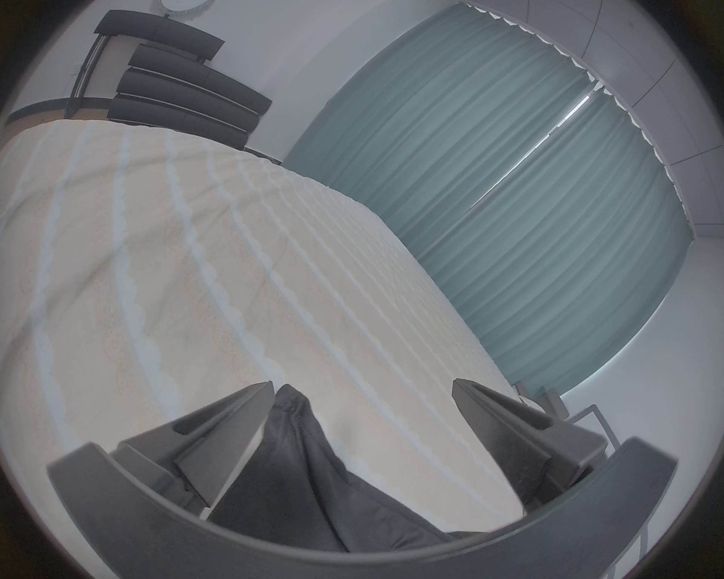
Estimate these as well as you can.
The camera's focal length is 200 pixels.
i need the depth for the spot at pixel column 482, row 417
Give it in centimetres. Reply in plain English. The distance from the camera to the spot at pixel column 482, row 417 is 6.3 centimetres.
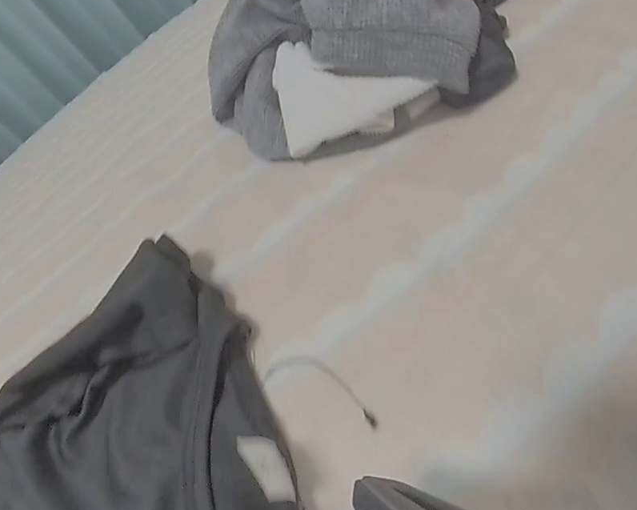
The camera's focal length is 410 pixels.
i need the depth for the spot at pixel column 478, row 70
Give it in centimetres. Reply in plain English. The distance from the camera to the spot at pixel column 478, row 70 is 23.8 centimetres.
